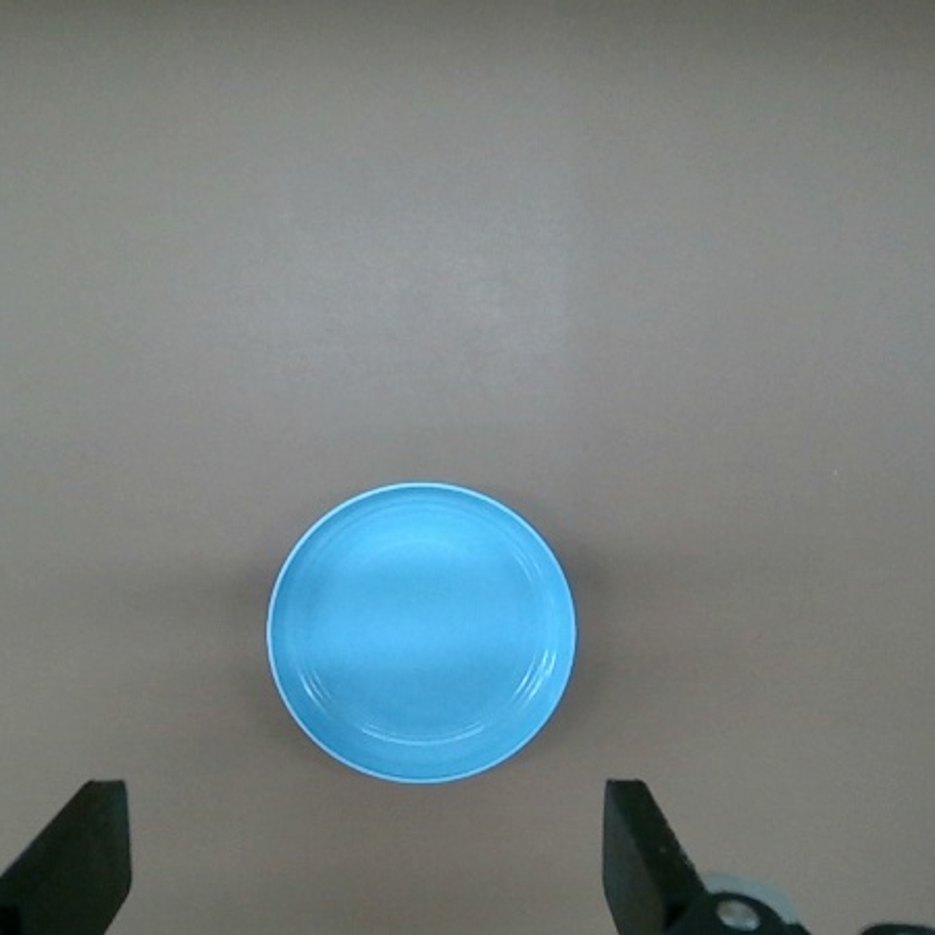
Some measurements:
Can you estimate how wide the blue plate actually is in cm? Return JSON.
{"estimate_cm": 19.6}
